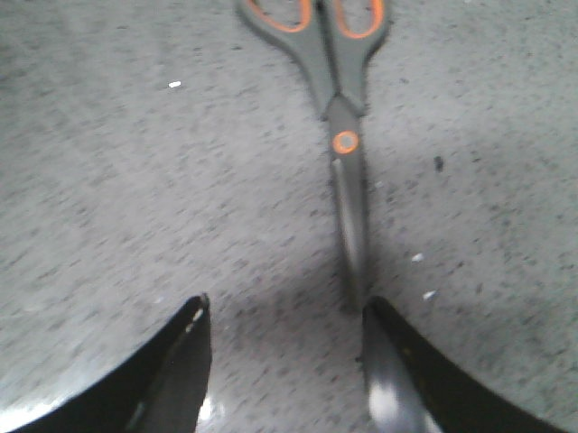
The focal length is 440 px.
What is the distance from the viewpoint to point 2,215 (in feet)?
0.68

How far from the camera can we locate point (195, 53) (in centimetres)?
23.6

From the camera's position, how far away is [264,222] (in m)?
0.21

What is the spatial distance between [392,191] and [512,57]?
0.352 feet

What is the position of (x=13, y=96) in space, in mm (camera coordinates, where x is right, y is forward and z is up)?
(-140, 223, 55)

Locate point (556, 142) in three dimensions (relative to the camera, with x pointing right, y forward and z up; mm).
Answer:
(140, 236, 34)

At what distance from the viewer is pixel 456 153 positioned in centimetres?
23.1

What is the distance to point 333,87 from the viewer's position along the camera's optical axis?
0.23 metres

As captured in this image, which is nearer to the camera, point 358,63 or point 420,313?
point 420,313

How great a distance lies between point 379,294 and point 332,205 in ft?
0.16

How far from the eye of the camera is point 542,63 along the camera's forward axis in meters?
0.25

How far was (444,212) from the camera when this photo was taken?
8.74 inches

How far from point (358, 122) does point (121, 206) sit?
0.13m

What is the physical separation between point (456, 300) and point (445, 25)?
15.2 cm

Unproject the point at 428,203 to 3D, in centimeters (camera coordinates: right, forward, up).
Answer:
(6.8, 22.3, 0.2)

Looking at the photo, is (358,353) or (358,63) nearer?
(358,353)

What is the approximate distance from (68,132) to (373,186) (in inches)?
6.06

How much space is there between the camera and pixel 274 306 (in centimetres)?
20.5

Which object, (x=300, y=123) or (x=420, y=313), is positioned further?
(x=300, y=123)

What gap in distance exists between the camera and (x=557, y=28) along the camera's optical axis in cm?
25.6
